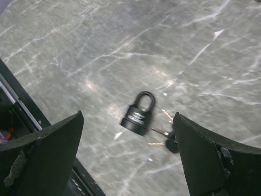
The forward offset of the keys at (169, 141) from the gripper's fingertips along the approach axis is fifty-five millimetres.
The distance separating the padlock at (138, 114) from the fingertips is one hundred seventy-nine millimetres.
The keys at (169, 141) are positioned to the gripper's right.
